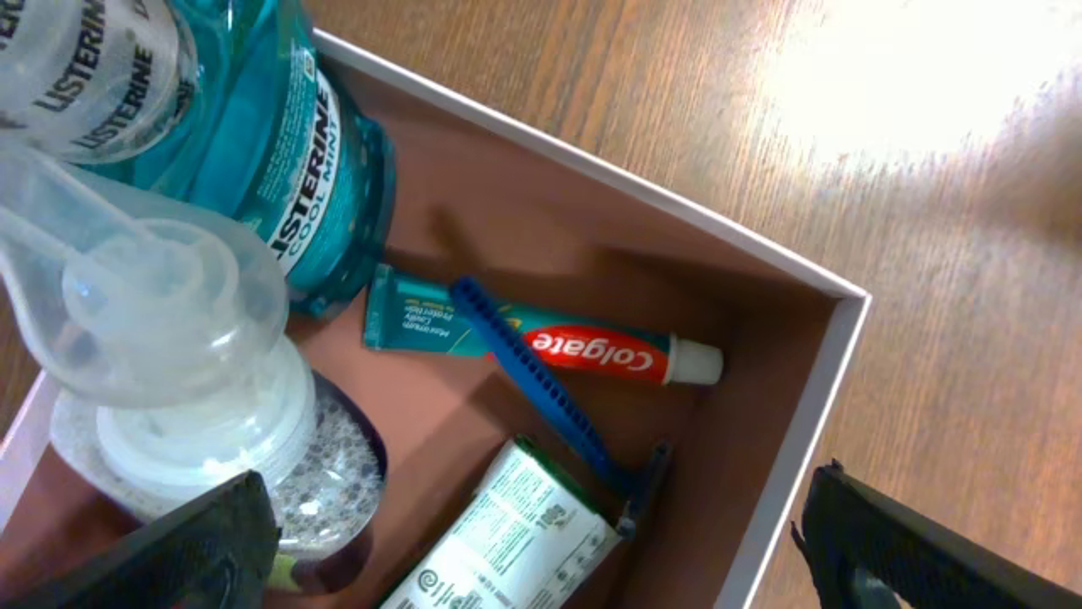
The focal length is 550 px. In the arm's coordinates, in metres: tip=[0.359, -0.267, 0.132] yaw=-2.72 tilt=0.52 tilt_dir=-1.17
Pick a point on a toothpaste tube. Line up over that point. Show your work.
Toothpaste tube: pixel (415, 322)
Going straight down, the gripper lands at: (534, 408)
Error right in the image ≈ -0.048 m
Error up in the image ≈ 0.034 m
Image right, in the arm's axes = (cos(yaw), sin(yaw)) = (cos(-2.72), sin(-2.72)) = (-0.912, -0.409)
Image up, in the arm's axes = (-sin(yaw), cos(yaw)) = (0.409, -0.912)
Move = error right × image right + error up × image up = -0.048 × (-0.912, -0.409) + 0.034 × (0.409, -0.912) = (0.058, -0.011) m
New position = tip + move = (0.359, -0.267) + (0.058, -0.011) = (0.417, -0.278) m
Length of the move = √(0.058² + (-0.011)²) = 0.059 m
Already lined up (within 0.02 m)? 0.059 ≥ 0.02, so no
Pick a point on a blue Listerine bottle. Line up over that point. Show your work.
Blue Listerine bottle: pixel (153, 104)
Going straight down, the gripper lands at: (534, 408)
Error right in the image ≈ -0.061 m
Error up in the image ≈ 0.064 m
Image right, in the arm's axes = (cos(yaw), sin(yaw)) = (cos(-2.72), sin(-2.72)) = (-0.912, -0.409)
Image up, in the arm's axes = (-sin(yaw), cos(yaw)) = (0.409, -0.912)
Move = error right × image right + error up × image up = -0.061 × (-0.912, -0.409) + 0.064 × (0.409, -0.912) = (0.082, -0.033) m
New position = tip + move = (0.359, -0.267) + (0.082, -0.033) = (0.441, -0.300) m
Length of the move = √(0.082² + (-0.033)²) = 0.088 m
Already lined up (within 0.02 m)? 0.088 ≥ 0.02, so no
